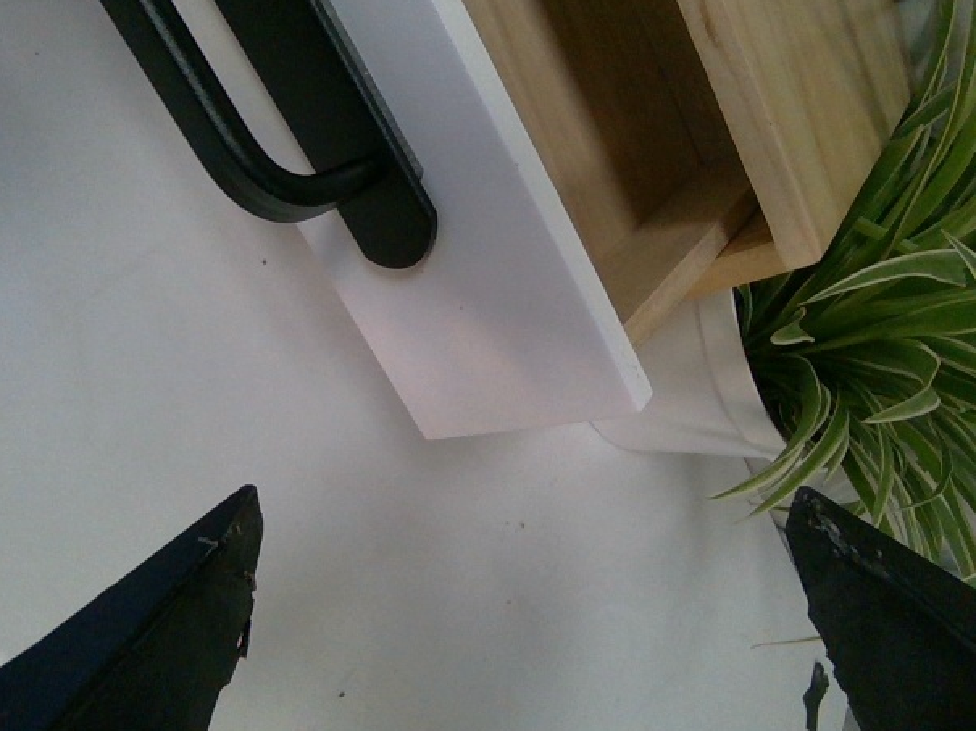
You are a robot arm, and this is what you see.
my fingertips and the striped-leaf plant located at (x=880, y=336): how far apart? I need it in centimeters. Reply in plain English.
Straight-line range from the fingertips to the striped-leaf plant located at (x=880, y=336): 28.5 cm.

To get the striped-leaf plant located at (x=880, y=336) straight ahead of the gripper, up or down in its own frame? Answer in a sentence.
In the gripper frame, pointing straight at the striped-leaf plant located at (x=880, y=336) requires the gripper to move down.

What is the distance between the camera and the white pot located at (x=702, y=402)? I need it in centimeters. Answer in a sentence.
The white pot located at (x=702, y=402) appears at a camera distance of 35.8 cm.

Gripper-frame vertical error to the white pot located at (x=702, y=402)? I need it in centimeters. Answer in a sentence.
The up/down offset of the white pot located at (x=702, y=402) from the tool axis, in the tool frame, is 13.0 cm down.

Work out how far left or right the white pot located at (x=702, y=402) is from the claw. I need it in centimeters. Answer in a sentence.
Centering the tool tip on the white pot located at (x=702, y=402) calls for a sideways translation of 12.6 cm to the right.

